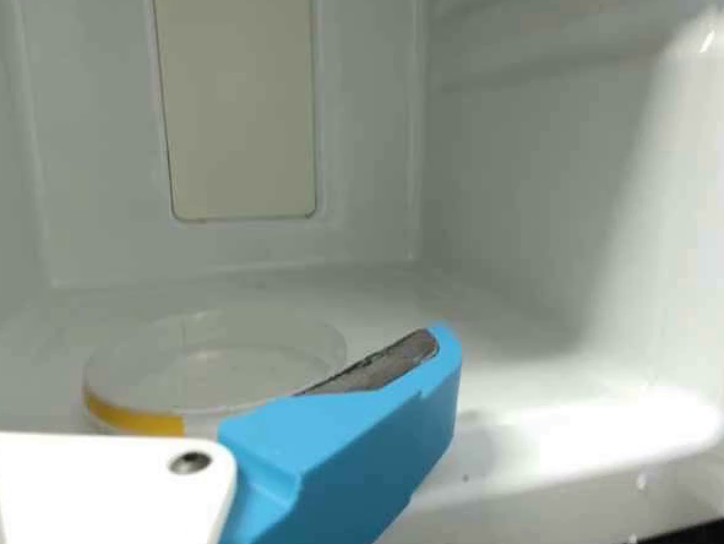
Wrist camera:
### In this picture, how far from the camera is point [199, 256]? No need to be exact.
about 39 centimeters

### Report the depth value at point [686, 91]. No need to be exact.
about 19 centimeters

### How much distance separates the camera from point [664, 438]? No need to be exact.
about 18 centimeters

